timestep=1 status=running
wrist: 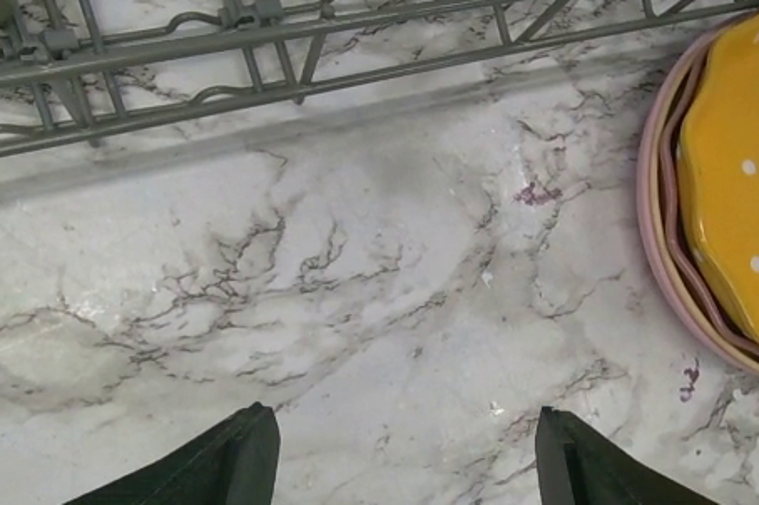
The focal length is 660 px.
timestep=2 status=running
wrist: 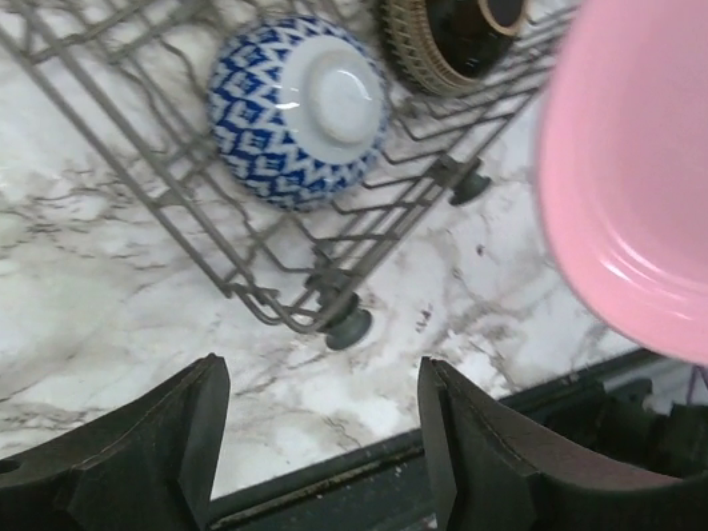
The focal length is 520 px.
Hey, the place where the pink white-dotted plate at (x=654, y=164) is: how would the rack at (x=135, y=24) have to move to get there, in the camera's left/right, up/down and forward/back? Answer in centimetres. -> right 22.0 cm, down 10.8 cm and back 11.3 cm
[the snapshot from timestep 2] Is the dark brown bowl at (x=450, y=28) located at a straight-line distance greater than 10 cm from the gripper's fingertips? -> yes
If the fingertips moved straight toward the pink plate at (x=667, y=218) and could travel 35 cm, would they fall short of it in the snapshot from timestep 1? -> no
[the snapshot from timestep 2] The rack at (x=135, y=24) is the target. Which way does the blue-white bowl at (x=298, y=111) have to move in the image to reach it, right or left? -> left
